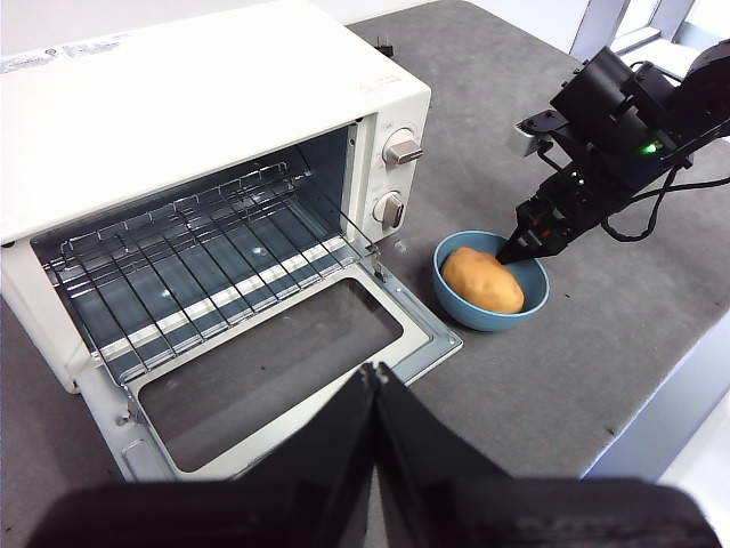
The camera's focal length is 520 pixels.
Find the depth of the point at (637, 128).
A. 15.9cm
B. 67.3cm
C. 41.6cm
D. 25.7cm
C
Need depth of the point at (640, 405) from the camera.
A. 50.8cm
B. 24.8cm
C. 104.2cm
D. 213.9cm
A
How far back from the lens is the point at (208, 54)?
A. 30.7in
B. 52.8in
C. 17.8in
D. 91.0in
C
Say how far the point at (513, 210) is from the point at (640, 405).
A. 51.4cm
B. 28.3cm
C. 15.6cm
B
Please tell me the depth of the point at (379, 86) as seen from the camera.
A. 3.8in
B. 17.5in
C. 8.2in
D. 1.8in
B
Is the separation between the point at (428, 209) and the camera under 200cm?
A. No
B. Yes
B
